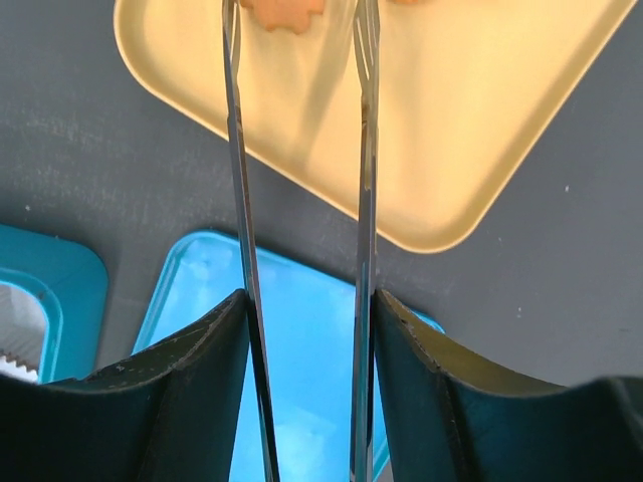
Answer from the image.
If you swept your eyes up from the bottom edge of the picture, which of the orange cookie at <284, 19> or the blue lid at <308, 311> would you come to first?
the blue lid
A horizontal line sweeps up the photo from the bottom edge. Which of the orange cookie at <284, 19> or the blue lid at <308, 311> does it touch first?
the blue lid
